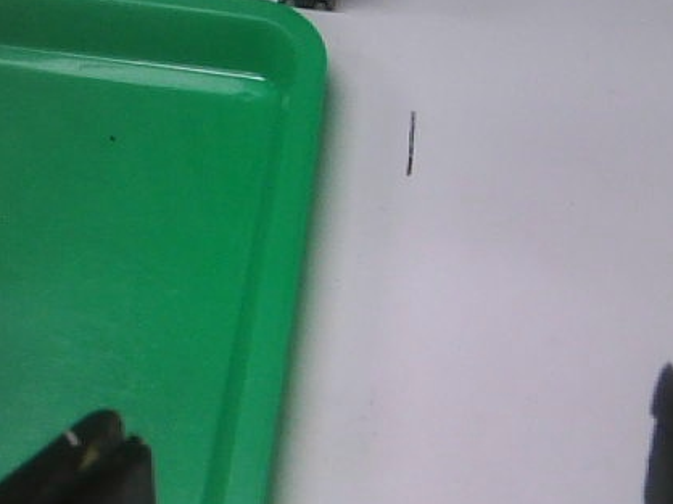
Quick one: depth of point 124,134?
Answer:
371 mm
How far away does point 308,181 sit from the point where this was shot?
Answer:
336 mm
From the camera's point of view, which is nearer: point 356,0 or point 185,252?
Answer:
Point 185,252
Tell me the distance between the camera and point 303,430.
Answer:
311 mm
Compute the depth of point 247,190 in camera coordinates.
Answer:
361 mm
If I'm looking through this camera, how far away is point 179,61?
Answer:
390 mm
Could you tell me how far apart point 356,0 and point 179,61 really are?
Answer:
101 mm
Estimate how far point 124,134 lies from point 247,190 in the physical scene.
Answer:
64 mm
